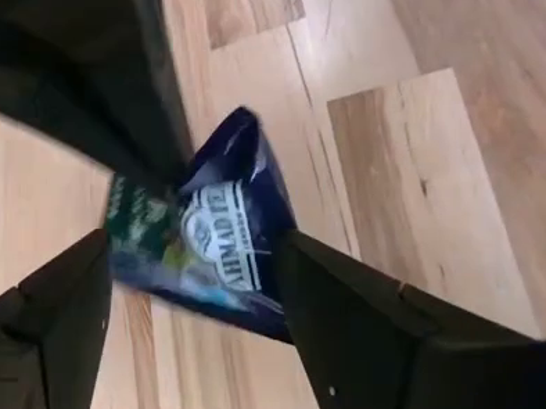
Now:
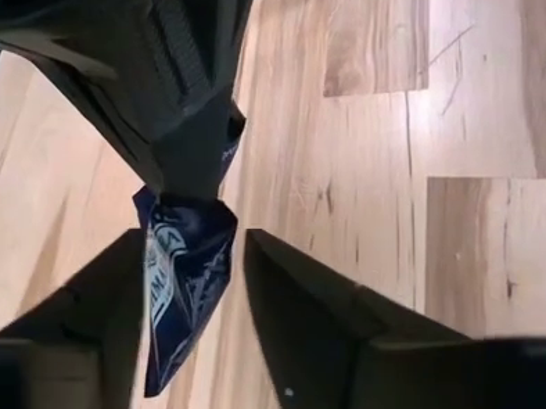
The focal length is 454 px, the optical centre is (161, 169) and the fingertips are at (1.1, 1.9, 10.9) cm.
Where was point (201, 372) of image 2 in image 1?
[163, 363]
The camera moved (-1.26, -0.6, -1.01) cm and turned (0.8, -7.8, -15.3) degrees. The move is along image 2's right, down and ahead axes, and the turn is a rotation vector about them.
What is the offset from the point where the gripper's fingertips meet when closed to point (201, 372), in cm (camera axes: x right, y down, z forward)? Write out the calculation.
In image 1: (163, 363)
Lens distortion: small
Without the rotation = (163, 363) rotated by (-0.8, 7.8, 15.3) degrees = (172, 373)
Disparity in x = 172 - 201 = -29 px
Pixels from centre = 172 - 161 = 11 px
Depth = (focal length * move right - pixels from centre * move ahead) / disparity = (454 * (-1.26) - 11 * (-1.01)) / (-29) = (-572.04 - (-11.11)) / (-29) = -560.93 / (-29) = 19.3 cm
Right of the camera = (x - centre x) * depth / focal length = (201 - 161) * 19.3 / 454 = 1.7 cm
Down from the camera = (y - centre y) * depth / focal length = (372 - 169) * 19.3 / 454 = 8.6 cm
From the fingertips = (right, down, depth) - fingertips = (1.7, 8.6, 19.3) - (1.1, 1.9, 10.9) = (0.6, 6.7, 8.4) cm
Would closing now pinch that exact spot? no
